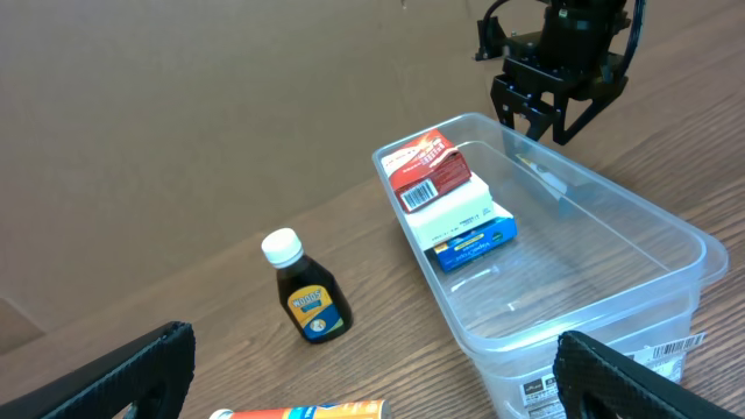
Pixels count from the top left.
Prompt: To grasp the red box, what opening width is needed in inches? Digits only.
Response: 2.7

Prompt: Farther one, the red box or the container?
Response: red box

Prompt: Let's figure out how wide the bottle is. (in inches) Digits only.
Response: 1.9

